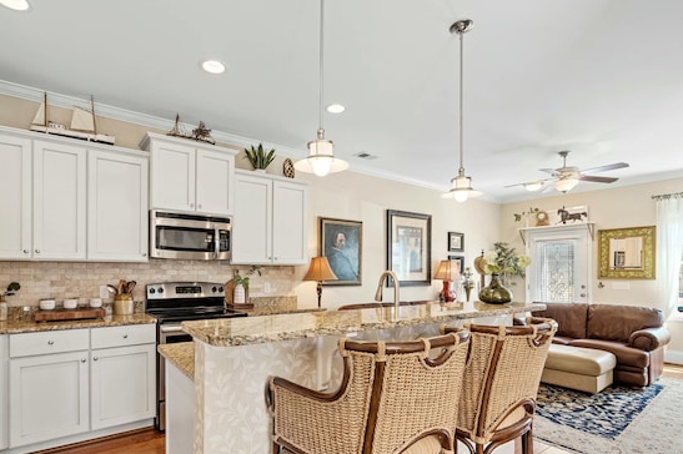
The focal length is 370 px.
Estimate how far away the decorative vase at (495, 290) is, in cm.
243.4
